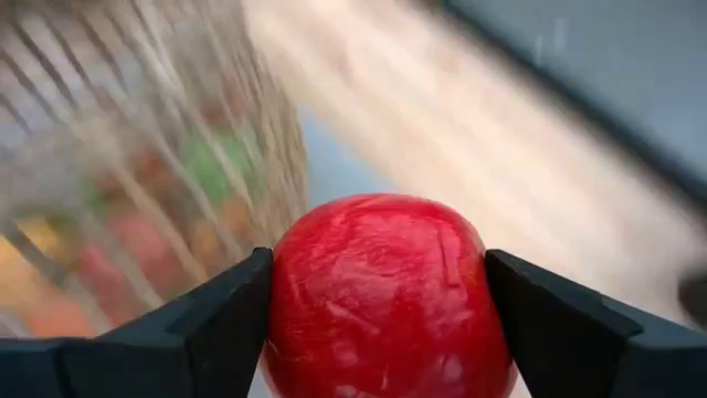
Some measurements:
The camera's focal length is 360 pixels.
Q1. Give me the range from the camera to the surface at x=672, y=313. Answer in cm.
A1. 31.9cm.

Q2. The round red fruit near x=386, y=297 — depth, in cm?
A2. 8.7cm.

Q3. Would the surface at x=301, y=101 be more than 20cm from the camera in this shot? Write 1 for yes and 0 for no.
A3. 1

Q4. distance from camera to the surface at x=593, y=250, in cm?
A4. 34.3cm.

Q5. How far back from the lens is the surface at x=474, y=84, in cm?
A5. 43.3cm.

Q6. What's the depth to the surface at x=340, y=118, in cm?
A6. 40.9cm.

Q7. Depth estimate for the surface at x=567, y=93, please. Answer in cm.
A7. 42.1cm.

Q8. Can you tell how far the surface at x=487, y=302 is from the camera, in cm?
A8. 9.3cm.

